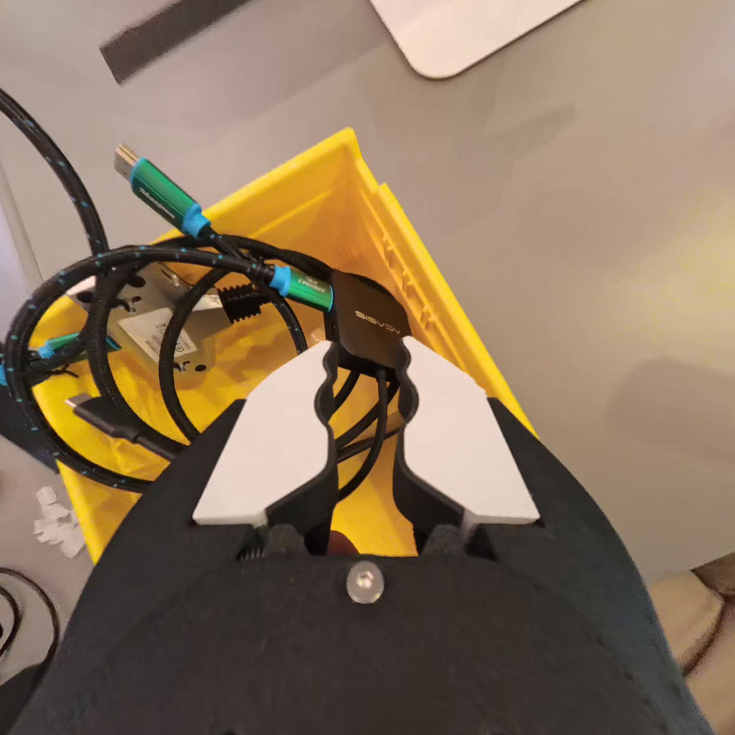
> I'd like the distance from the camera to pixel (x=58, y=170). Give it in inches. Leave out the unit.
4.6
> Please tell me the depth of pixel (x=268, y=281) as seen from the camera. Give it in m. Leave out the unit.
0.147
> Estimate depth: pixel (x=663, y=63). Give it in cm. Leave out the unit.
23.6
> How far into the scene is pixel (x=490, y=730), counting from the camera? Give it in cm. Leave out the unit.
3.6
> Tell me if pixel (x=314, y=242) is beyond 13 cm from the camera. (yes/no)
Yes.
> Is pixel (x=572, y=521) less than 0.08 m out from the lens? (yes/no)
Yes.
